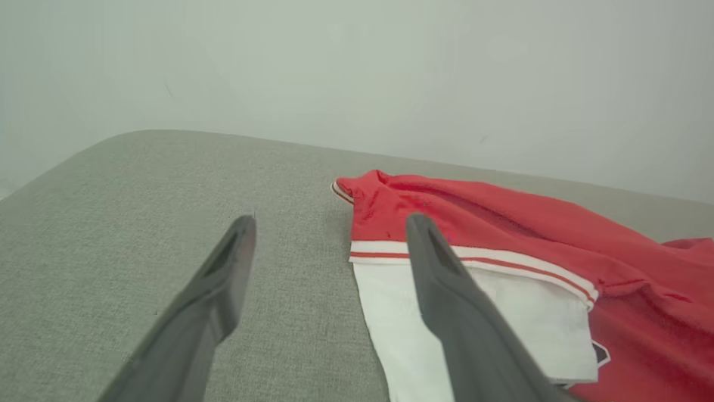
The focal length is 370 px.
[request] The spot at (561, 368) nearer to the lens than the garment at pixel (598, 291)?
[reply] yep
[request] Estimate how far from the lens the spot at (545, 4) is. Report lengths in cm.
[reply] 59.7cm
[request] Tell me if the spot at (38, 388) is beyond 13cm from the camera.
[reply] yep
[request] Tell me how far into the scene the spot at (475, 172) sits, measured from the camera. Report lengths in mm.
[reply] 513mm
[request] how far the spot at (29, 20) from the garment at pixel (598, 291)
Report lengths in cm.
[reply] 86.6cm
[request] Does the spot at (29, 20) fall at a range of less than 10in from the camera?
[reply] nope
